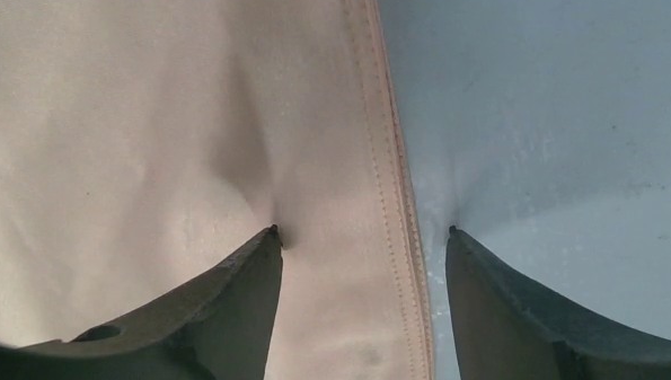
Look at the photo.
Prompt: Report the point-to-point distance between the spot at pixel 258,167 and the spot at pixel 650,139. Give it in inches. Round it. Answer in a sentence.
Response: My estimate is 4 in.

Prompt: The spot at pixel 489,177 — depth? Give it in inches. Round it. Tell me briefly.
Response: Depth: 5 in.

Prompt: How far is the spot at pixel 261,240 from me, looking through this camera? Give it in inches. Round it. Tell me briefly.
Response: Depth: 5 in.

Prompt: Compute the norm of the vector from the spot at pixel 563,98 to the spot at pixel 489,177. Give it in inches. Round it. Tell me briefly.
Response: approx 1 in

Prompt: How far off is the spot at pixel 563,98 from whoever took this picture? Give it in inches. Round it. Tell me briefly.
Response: Roughly 5 in from the viewpoint.

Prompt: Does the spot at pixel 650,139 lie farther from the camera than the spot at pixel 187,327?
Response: yes

